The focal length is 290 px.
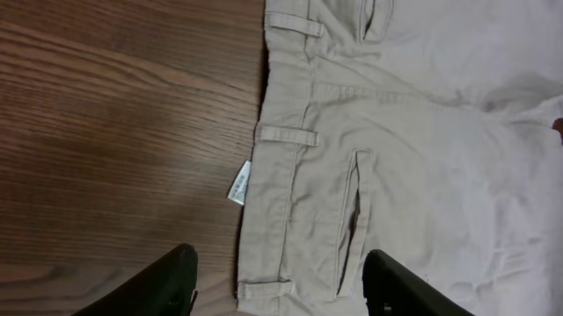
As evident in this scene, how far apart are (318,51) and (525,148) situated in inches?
13.01

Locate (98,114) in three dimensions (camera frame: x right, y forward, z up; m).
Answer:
(-0.138, 0.212, 0.033)

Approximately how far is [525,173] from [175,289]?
47.7cm

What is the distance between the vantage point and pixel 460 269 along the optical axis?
1.146 ft

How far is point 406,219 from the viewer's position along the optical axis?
12.48 inches

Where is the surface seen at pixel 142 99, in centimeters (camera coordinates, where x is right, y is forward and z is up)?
(-10.9, 22.2, 4.7)

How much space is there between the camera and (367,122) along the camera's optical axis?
0.968 ft

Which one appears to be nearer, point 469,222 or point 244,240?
point 244,240

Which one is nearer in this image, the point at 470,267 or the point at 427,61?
the point at 427,61

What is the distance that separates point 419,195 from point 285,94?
19.2 cm

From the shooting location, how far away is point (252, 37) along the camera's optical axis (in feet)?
0.823

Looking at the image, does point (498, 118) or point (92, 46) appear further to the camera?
point (498, 118)

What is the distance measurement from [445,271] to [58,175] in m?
0.403

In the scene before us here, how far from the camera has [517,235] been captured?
385 mm

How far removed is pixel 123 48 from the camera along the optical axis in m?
0.217

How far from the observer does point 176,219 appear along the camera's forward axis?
23.4 cm

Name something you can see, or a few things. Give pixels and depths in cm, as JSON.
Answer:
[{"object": "small white label", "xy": [239, 181], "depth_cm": 25.1}]

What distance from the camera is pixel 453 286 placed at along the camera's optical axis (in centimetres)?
34.6
